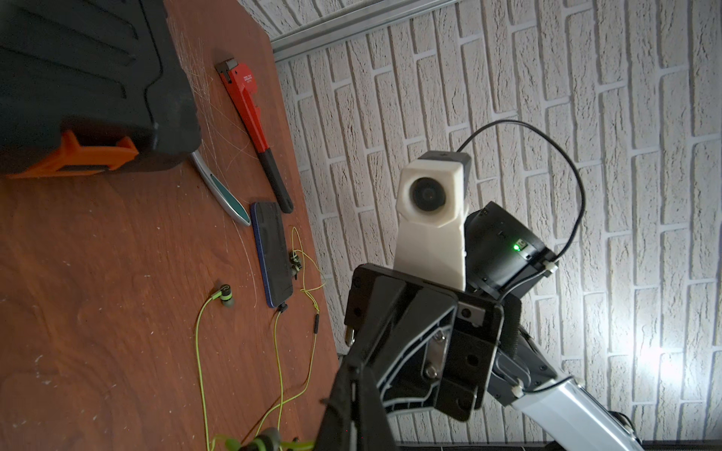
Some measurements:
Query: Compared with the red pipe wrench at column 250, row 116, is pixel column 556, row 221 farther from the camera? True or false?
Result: True
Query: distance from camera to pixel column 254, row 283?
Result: 0.338 meters
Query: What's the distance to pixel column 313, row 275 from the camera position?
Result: 0.543 meters
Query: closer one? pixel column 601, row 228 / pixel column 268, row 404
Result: Pixel column 268, row 404
